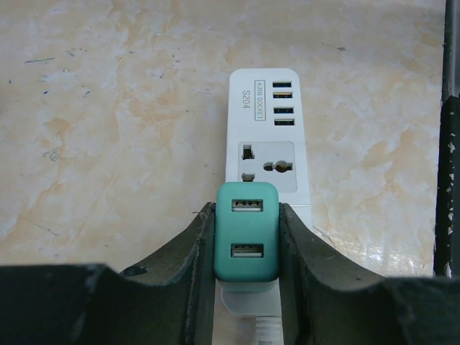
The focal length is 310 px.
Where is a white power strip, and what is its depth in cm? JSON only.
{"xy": [265, 144], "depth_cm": 19.2}
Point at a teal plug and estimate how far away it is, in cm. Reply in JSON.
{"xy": [246, 259], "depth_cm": 11.6}
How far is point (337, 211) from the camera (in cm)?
20.4
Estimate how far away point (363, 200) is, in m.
0.208
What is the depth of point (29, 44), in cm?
27.6
